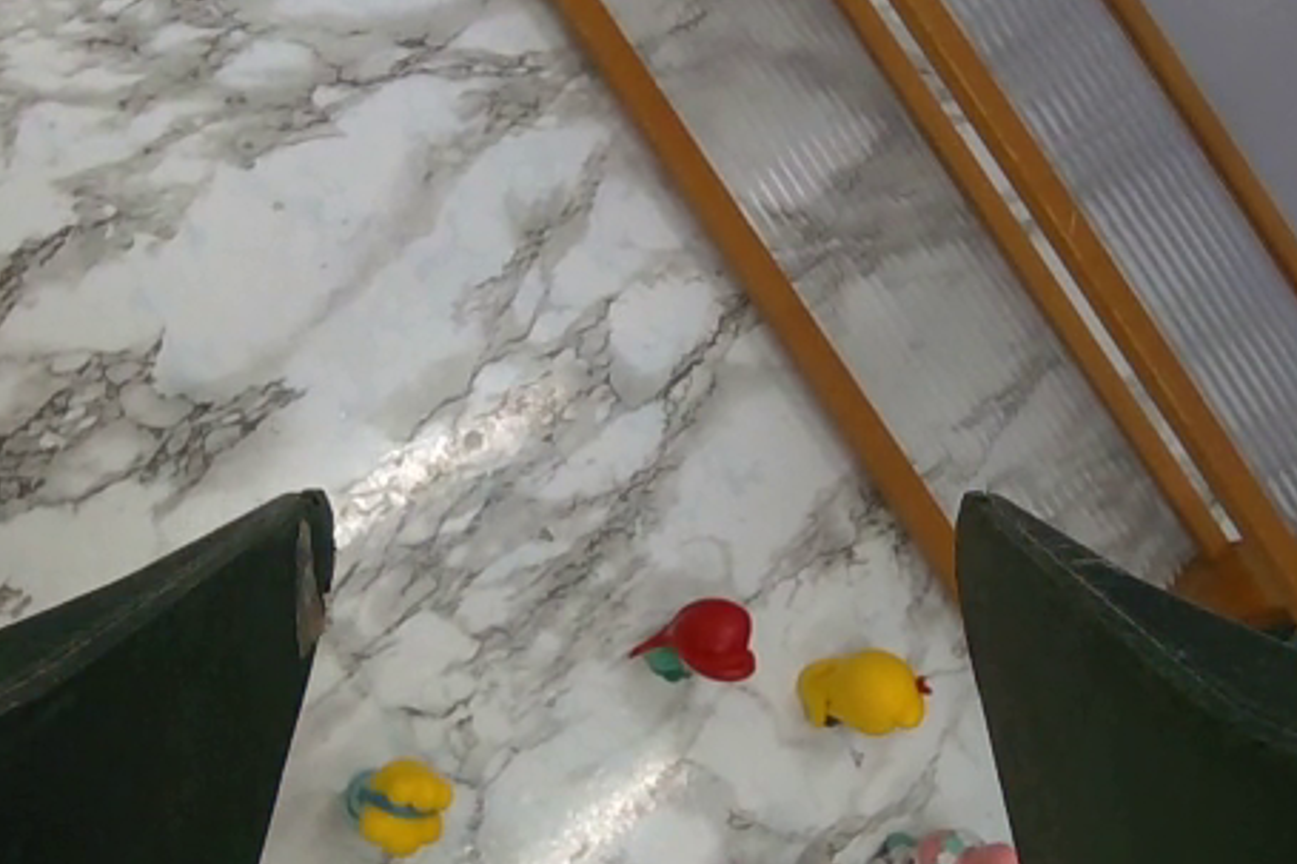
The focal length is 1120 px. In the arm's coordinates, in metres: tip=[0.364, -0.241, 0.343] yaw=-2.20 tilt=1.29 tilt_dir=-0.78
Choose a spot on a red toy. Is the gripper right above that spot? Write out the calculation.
Red toy: at (708, 634)
Spot straight below the gripper: (276, 707)
Gap right in the image ≈ 0.160 m
Gap up in the image ≈ 0.031 m
Image right, in the arm's axes = (cos(yaw), sin(yaw)) = (cos(-2.20), sin(-2.20)) = (-0.589, -0.808)
Image up, in the arm's axes = (-sin(yaw), cos(yaw)) = (0.808, -0.589)
Move = gap right × image right + gap up × image up = 0.160 × (-0.589, -0.808) + 0.031 × (0.808, -0.589) = (-0.069, -0.148) m
Goal = tip + move = (0.364, -0.241) + (-0.069, -0.148) = (0.295, -0.389) m
Distance to move = √((-0.069)² + (-0.148)²) = 0.163 m
Lined up (within 0.02 m)? 0.163 ≥ 0.02, so no
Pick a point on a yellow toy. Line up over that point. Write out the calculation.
Yellow toy: at (870, 691)
Spot straight below the gripper: (276, 707)
Gap right in the image ≈ 0.238 m
Gap up in the image ≈ 0.011 m
Image right, in the arm's axes = (cos(yaw), sin(yaw)) = (cos(-2.20), sin(-2.20)) = (-0.589, -0.808)
Image up, in the arm's axes = (-sin(yaw), cos(yaw)) = (0.808, -0.589)
Move = gap right × image right + gap up × image up = 0.238 × (-0.589, -0.808) + 0.011 × (0.808, -0.589) = (-0.131, -0.199) m
Goal = tip + move = (0.364, -0.241) + (-0.131, -0.199) = (0.233, -0.440) m
Distance to move = √((-0.131)² + (-0.199)²) = 0.238 m
Lined up already (within 0.02 m)? 0.238 ≥ 0.02, so no
